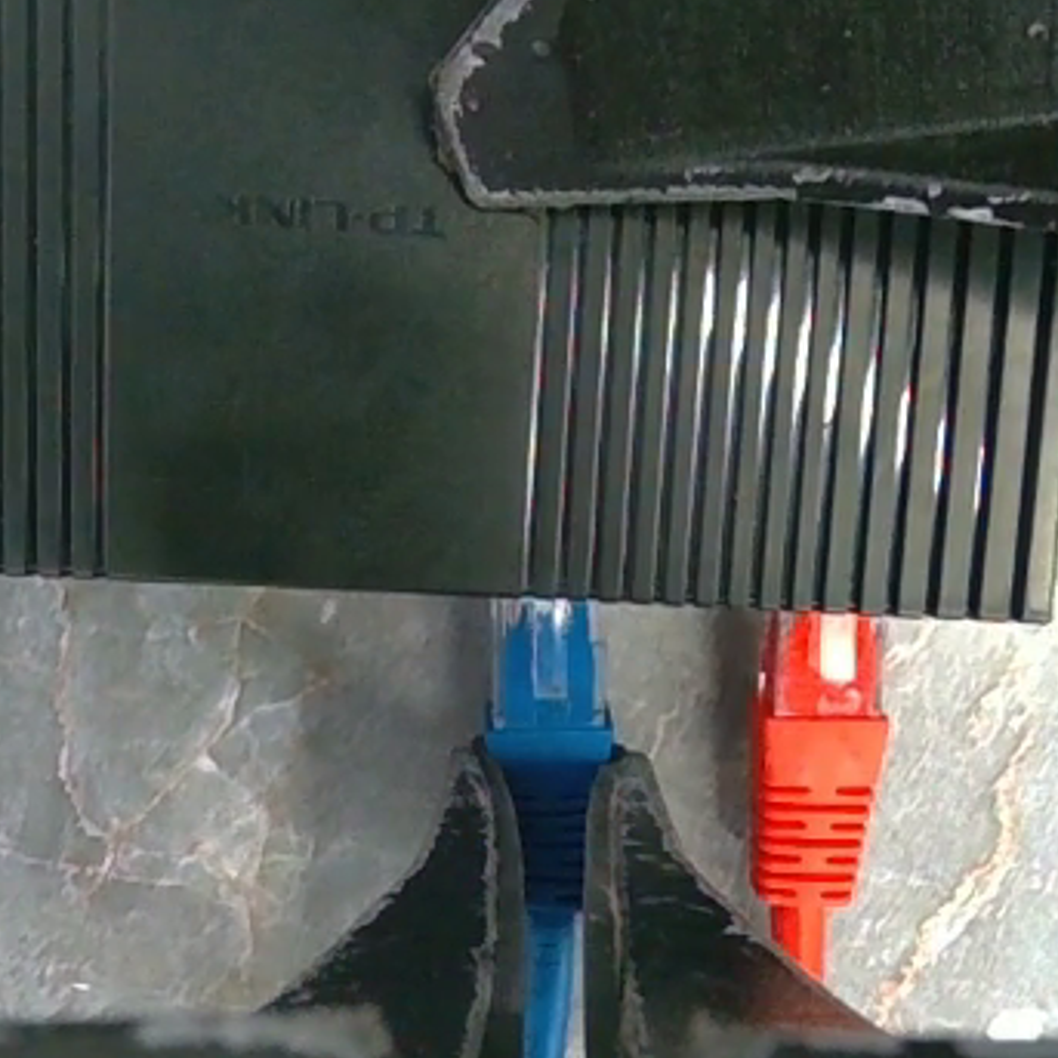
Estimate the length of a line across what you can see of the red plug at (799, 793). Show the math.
True size ≈ 1.3 cm
Opposite edges: (754, 792), (874, 797)
Apparent size = √((874 − 754)² + (797 − 792)²) = 120 px
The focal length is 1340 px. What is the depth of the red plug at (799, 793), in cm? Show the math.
Depth = focal length × true size / apparent size = 1340 × 1.3 / 120 = 14.5 cm
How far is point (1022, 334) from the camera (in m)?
0.126
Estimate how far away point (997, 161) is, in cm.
10.2
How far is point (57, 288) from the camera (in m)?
0.116
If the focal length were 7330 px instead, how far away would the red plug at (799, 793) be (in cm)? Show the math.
Depth = focal length × true size / apparent size = 7330 × 1.3 / 120 = 79.4 cm
